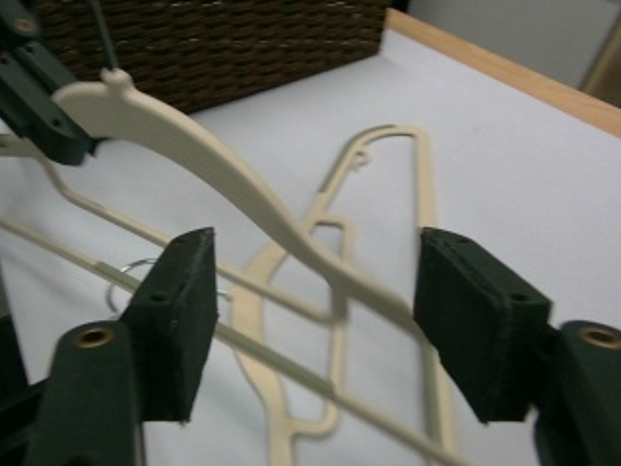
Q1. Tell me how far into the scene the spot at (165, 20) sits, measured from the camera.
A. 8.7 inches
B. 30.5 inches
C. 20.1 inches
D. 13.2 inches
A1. D

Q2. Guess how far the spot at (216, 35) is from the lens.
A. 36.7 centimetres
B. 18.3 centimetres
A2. A

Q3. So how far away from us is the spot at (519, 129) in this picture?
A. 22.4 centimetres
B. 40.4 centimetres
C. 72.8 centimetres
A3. B

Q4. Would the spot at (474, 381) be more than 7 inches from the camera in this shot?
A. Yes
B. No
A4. B

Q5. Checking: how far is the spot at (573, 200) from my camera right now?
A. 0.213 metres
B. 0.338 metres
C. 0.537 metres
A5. B

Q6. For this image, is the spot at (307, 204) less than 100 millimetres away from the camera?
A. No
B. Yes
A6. A

